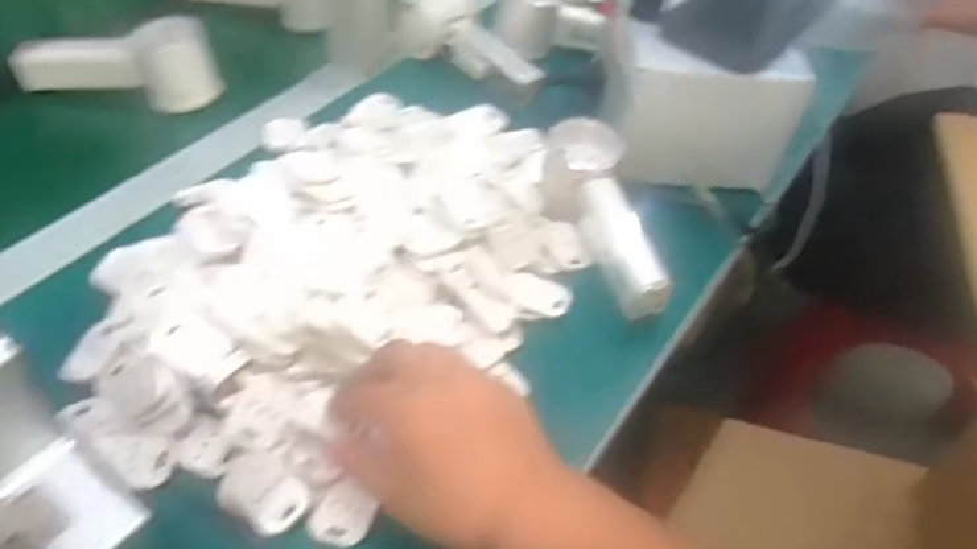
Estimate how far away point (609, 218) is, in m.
0.509
